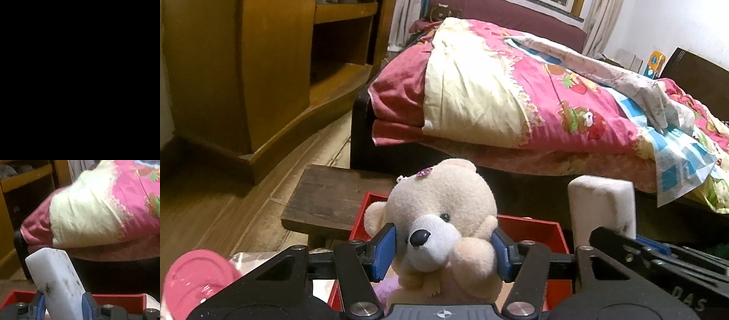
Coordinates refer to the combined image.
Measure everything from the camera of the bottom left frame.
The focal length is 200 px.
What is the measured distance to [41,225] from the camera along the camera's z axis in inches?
20.98

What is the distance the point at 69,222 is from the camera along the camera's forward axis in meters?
0.479

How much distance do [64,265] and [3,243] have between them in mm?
921

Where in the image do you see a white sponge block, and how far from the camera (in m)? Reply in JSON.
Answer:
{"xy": [58, 286], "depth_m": 0.124}

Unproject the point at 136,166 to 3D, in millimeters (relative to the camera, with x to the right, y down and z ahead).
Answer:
(266, -346, 855)

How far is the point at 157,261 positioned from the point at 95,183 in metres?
0.288

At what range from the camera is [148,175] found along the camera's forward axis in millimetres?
477

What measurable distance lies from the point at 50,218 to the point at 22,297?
0.214m

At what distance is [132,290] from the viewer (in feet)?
1.704

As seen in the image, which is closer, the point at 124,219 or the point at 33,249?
the point at 124,219

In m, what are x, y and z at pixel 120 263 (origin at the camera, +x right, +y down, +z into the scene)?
(0.105, 0.058, 0.493)

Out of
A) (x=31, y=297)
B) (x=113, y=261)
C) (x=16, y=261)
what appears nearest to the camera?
(x=31, y=297)

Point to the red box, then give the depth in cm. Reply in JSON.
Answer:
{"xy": [116, 298], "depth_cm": 34.3}

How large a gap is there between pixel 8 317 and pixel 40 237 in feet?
1.518

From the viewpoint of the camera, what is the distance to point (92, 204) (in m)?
0.470

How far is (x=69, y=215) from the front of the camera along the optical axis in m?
0.487

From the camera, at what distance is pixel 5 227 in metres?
0.984

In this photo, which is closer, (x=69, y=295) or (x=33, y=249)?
(x=69, y=295)

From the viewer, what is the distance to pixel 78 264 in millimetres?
526
